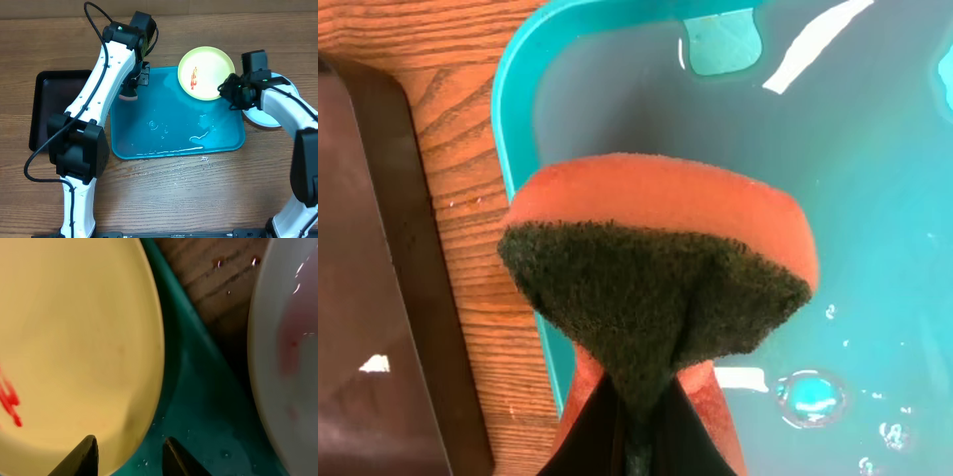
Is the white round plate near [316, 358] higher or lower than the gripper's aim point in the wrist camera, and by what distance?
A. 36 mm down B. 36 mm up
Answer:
B.
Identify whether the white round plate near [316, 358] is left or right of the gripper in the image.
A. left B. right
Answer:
B.
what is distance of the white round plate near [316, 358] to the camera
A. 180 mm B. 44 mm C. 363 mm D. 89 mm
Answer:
D.
